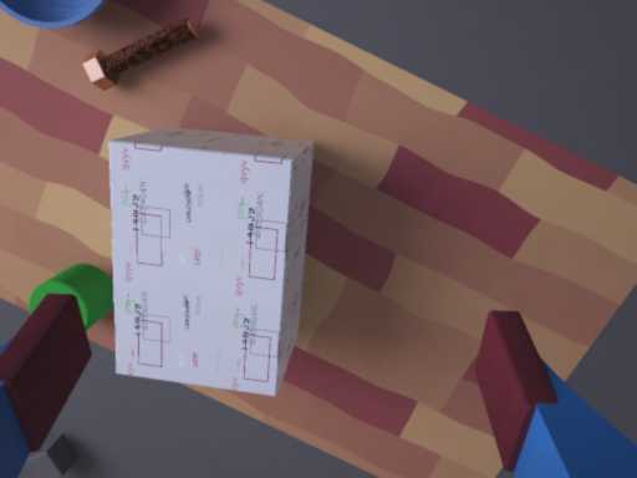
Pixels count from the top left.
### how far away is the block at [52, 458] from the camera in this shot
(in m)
Depth: 0.381 m.

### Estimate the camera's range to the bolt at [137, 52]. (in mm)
Its depth is about 298 mm.

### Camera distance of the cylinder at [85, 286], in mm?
It's 331 mm away.

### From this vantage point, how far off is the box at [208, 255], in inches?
10.3 in or so.

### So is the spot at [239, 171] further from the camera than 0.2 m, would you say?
Yes

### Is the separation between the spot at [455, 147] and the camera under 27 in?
Yes

